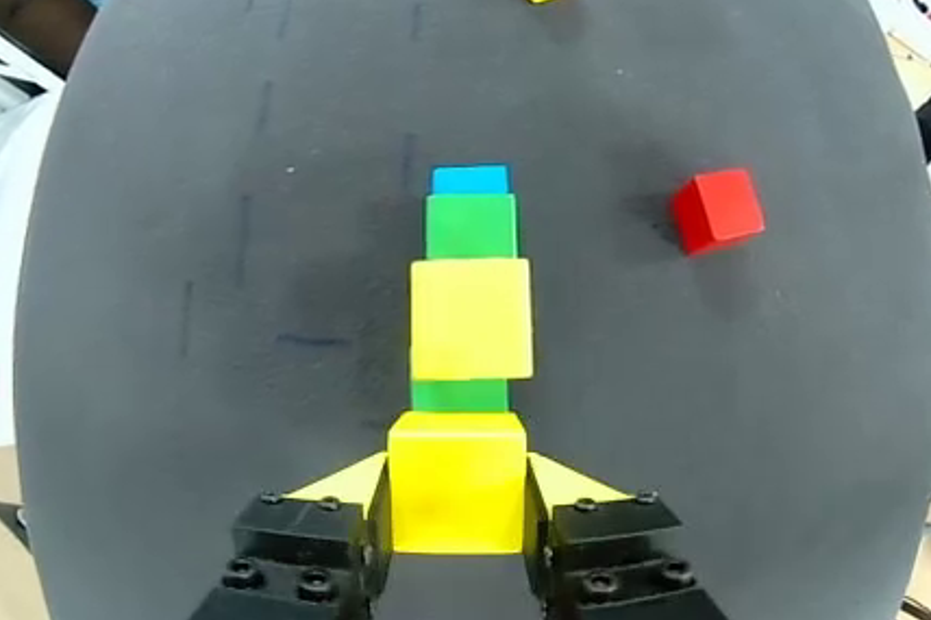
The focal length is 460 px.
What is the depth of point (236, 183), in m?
0.221
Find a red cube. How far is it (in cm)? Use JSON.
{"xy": [718, 212], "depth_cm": 17.5}
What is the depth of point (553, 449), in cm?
19.4
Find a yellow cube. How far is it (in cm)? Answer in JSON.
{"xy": [470, 303], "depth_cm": 11.7}
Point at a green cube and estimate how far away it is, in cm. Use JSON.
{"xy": [466, 222], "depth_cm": 15.0}
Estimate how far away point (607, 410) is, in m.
0.195
